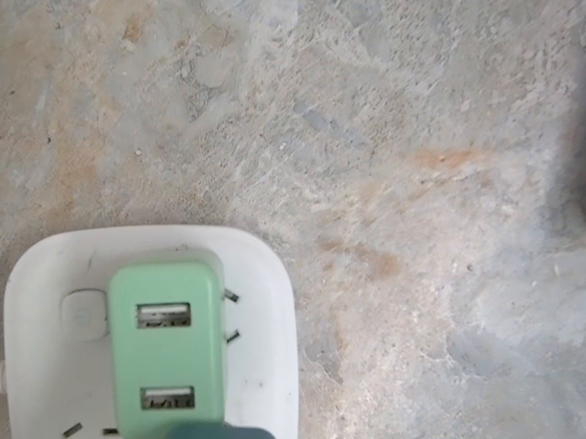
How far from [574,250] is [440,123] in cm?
6.6

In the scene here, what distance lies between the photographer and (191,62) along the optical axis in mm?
176

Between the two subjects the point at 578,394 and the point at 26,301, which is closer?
the point at 26,301

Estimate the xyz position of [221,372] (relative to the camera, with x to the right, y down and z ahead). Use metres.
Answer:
(-0.017, 0.034, 0.104)

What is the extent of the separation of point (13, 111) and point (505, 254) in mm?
192

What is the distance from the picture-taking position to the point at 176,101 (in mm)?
175

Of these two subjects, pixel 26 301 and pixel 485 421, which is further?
pixel 485 421

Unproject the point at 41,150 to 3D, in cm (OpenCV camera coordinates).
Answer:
(-9.7, -2.5, 16.7)

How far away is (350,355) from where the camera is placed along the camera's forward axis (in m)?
0.182

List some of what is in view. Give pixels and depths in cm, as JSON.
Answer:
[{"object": "white socket cube", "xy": [38, 280], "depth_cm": 14.1}, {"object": "light-green USB charger", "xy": [164, 353], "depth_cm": 10.1}, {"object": "table", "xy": [427, 202], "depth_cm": 18.7}]

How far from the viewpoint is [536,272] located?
7.55 inches

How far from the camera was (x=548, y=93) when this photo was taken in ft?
0.634

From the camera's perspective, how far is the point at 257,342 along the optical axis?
0.151 meters

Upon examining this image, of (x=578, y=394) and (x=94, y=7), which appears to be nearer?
(x=94, y=7)

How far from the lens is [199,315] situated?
0.102m

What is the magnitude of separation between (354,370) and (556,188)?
0.314 feet

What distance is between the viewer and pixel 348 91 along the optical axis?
0.184 m

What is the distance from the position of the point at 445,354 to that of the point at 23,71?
0.620 ft
